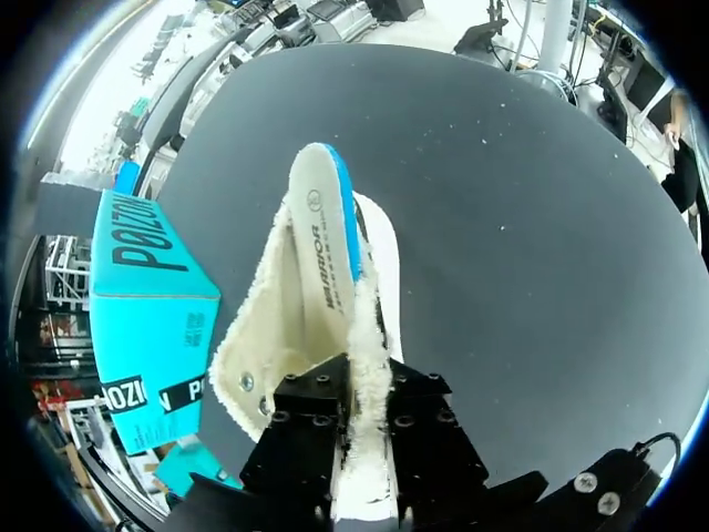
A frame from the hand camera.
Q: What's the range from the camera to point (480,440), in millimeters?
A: 129 millimeters
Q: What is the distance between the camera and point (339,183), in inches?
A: 4.1 inches
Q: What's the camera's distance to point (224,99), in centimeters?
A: 30.4 centimeters
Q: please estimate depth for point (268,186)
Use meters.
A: 0.216 meters
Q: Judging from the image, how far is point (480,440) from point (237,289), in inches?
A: 10.4 inches
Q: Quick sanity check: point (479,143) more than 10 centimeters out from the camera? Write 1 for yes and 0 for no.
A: 1
